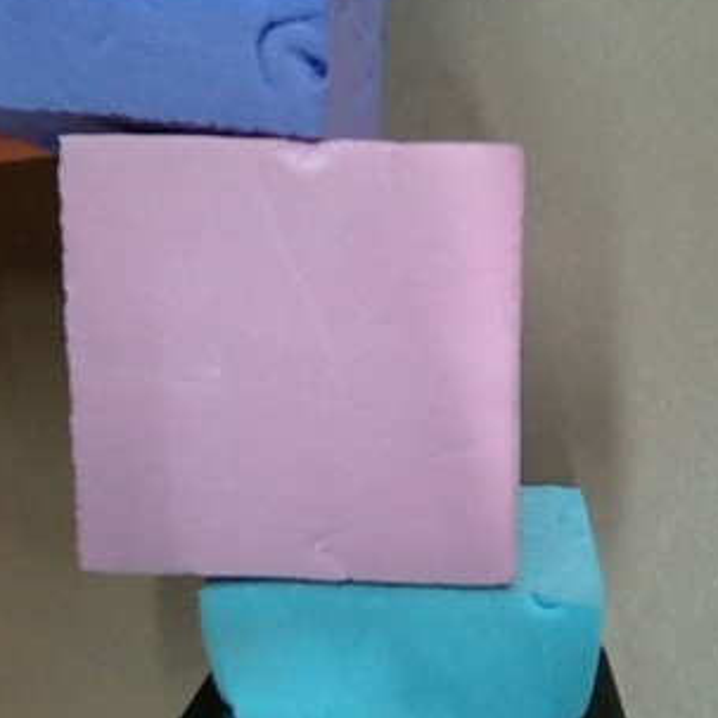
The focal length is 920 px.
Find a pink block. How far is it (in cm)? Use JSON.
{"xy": [295, 309], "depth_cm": 11.6}
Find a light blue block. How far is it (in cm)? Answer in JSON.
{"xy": [406, 716], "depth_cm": 12.5}
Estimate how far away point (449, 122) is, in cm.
17.4
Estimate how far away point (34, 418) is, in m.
0.182
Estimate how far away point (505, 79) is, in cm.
17.3
